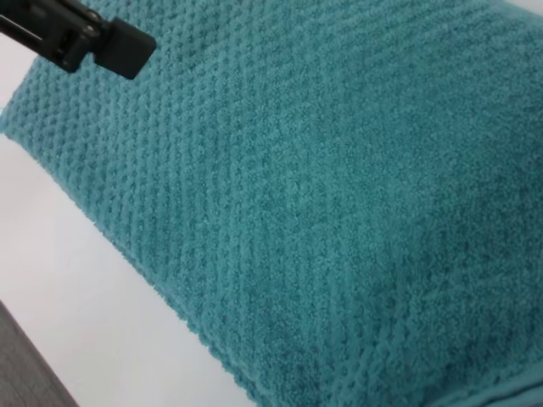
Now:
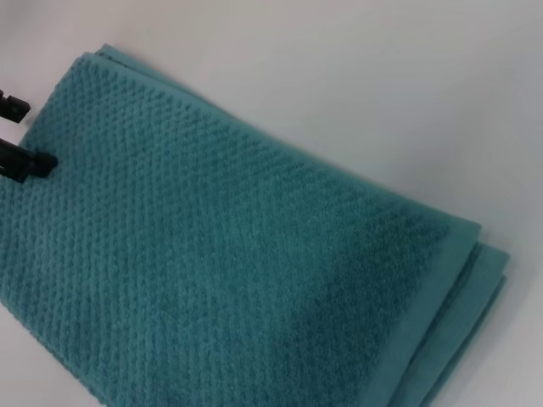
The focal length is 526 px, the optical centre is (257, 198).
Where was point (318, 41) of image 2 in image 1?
out of view
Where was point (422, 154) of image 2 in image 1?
out of view
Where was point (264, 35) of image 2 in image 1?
out of view
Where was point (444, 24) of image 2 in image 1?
out of view
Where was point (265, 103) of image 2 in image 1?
out of view
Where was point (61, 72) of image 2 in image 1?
out of view
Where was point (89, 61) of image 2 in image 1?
out of view
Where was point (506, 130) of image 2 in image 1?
out of view
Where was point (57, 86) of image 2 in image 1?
out of view
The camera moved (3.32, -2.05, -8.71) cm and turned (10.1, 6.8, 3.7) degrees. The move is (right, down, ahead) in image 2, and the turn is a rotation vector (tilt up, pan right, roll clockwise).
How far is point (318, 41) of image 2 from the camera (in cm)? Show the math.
Same point in image 1: out of view, so can't triangulate
Depth by eye ~ 32.4 cm
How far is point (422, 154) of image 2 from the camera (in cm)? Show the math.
Same point in image 1: out of view, so can't triangulate
Depth by eye ~ 29.8 cm
